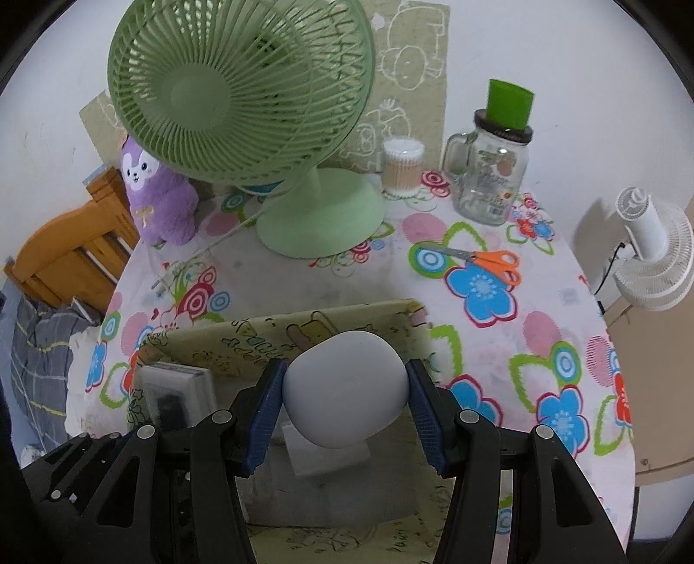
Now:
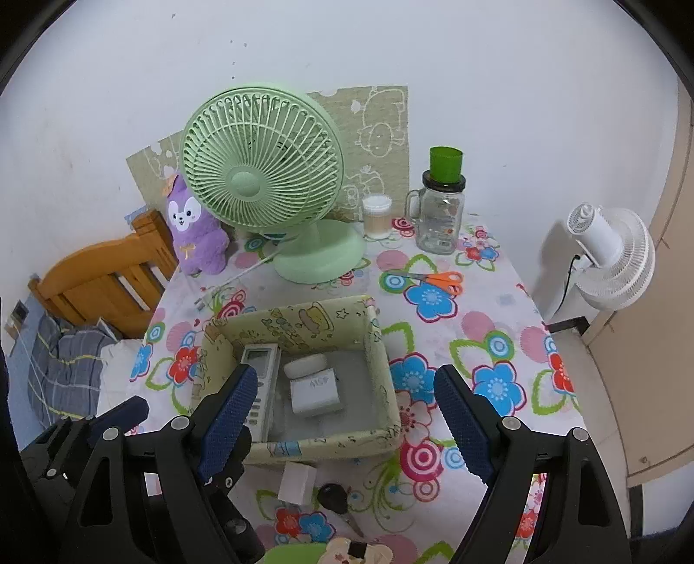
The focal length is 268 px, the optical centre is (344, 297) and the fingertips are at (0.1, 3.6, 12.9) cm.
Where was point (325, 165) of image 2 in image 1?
[339, 73]
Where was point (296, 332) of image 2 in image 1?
[283, 355]
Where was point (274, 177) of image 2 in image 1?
[245, 90]
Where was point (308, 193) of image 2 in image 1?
[304, 117]
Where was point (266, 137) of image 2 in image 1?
[237, 25]
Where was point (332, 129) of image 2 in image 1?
[357, 12]
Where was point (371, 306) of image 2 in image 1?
[424, 325]
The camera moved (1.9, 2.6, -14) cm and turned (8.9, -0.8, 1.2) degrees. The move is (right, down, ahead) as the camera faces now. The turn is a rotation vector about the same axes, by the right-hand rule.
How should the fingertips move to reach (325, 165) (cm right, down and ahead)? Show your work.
Match in image 1: (339, 73)
Lens distortion: too large to triangulate
Estimated depth ~ 27.3 cm
Right of the camera ~ -2.1 cm
Down from the camera ~ -14.6 cm
Offset = (right, down, depth) - fingertips = (-2.1, -14.6, 27.3) - (0.1, 3.6, 12.9) = (-2.2, -18.2, 14.4) cm
Is that point where the fingertips would close? no
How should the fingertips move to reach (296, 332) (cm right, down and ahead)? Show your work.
Match in image 1: (283, 355)
Lens distortion: small
With the camera's turn undone = (283, 355) rotated by (-8.9, 0.8, -1.2) degrees = (286, 402)
Parallax in y = 402 - 332 = 70 px
Pixels from centre = 402 - 297 = 105 px
Depth = (focal length * move down - pixels from centre * move ahead) / parallax = (268 * 2.6 - 105 * (-14)) / 70 = (696.8 - (-1470)) / 70 = 2166.8 / 70 = 31.0 cm
Right of the camera ~ -5.7 cm
Down from the camera ~ 4.2 cm
Offset = (right, down, depth) - fingertips = (-5.7, 4.2, 31.0) - (0.1, 3.6, 12.9) = (-5.8, 0.6, 18.1) cm
Is that point where the fingertips would close? no
